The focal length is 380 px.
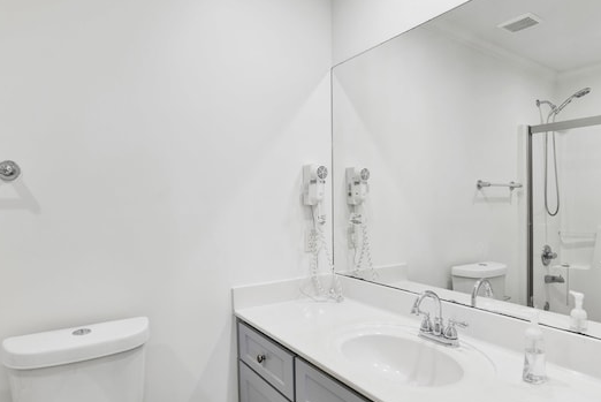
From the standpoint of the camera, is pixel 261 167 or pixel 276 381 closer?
pixel 276 381

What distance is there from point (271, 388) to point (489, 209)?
1.06 metres

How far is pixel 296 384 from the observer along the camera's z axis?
1.31 m

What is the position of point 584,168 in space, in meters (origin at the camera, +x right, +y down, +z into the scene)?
(0.84, -0.10, 1.10)

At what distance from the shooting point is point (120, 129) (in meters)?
1.51

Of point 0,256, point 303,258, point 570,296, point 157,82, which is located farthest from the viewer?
point 303,258

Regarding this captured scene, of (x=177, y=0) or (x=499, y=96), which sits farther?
(x=177, y=0)

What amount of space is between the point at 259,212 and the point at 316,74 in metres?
0.78

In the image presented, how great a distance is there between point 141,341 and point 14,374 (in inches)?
13.9

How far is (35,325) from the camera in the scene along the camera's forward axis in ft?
4.51

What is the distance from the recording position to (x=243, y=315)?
65.7 inches

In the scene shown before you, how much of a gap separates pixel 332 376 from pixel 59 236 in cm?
107

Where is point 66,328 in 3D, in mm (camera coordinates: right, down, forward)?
(-827, 453, 1396)

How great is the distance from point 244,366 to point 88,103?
124cm

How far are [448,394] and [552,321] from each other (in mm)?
460

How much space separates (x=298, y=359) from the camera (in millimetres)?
1302

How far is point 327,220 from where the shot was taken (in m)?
2.00

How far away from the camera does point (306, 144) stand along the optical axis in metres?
1.94

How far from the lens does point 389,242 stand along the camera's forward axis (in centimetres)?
179

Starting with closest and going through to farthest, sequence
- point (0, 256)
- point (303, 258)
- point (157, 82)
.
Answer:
point (0, 256), point (157, 82), point (303, 258)

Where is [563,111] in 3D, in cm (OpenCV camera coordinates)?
(80, -27, 113)

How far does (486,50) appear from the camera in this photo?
4.53 ft
